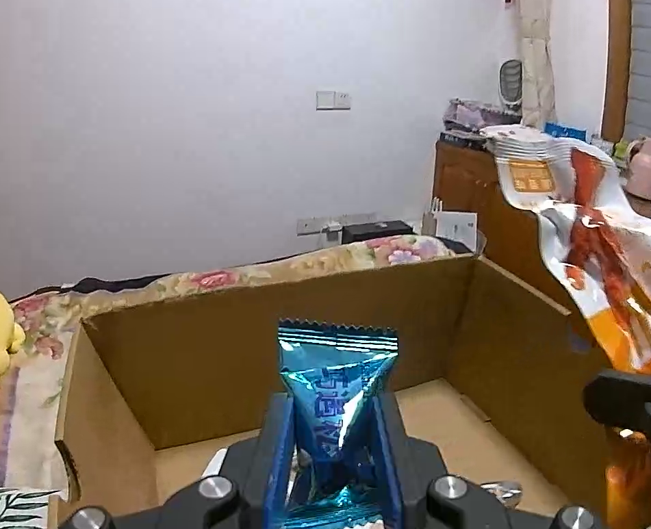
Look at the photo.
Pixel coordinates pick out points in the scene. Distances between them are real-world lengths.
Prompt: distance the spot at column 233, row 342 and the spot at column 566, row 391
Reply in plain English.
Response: Taking depth into account, the spot at column 233, row 342 and the spot at column 566, row 391 are 23.4 centimeters apart.

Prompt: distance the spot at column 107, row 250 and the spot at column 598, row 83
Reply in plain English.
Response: Taking depth into account, the spot at column 107, row 250 and the spot at column 598, row 83 are 233.1 centimeters apart.

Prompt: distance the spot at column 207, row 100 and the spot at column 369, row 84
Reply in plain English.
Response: Taking depth into account, the spot at column 207, row 100 and the spot at column 369, row 84 are 75.3 centimeters apart.

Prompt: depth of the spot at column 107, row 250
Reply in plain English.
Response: The estimated depth of the spot at column 107, row 250 from the camera is 169.7 centimeters.

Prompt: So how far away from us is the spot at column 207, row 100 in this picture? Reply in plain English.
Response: The range from the camera to the spot at column 207, row 100 is 162.7 centimeters.

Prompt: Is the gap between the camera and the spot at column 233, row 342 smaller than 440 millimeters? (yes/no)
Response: yes

